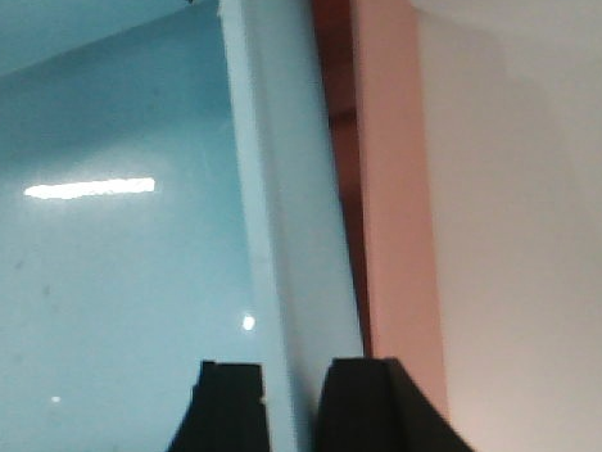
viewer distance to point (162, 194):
23 centimeters.
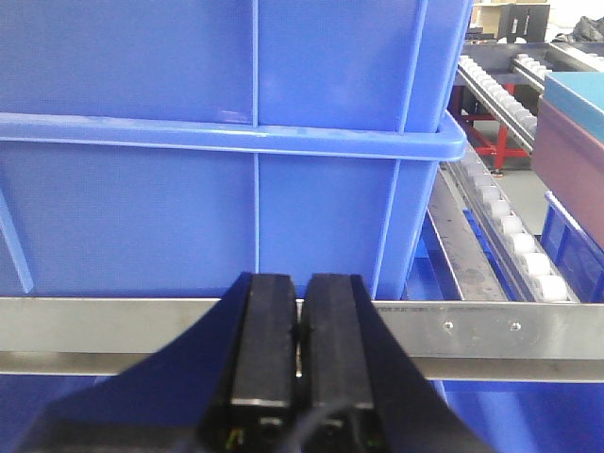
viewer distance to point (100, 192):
35 centimeters.
